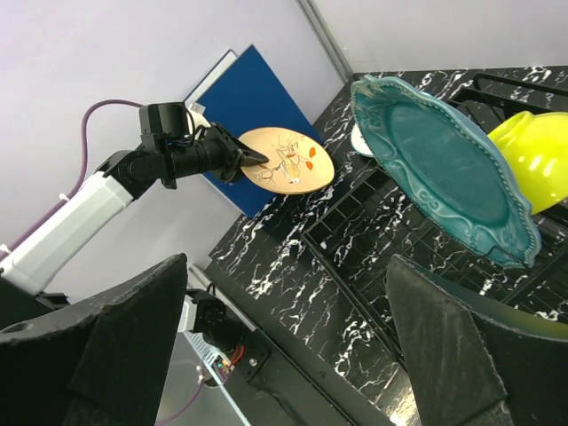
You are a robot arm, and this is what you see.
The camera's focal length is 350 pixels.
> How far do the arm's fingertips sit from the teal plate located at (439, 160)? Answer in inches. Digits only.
8.4
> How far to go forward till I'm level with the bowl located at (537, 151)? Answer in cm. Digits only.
13.0
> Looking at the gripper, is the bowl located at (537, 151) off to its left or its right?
right
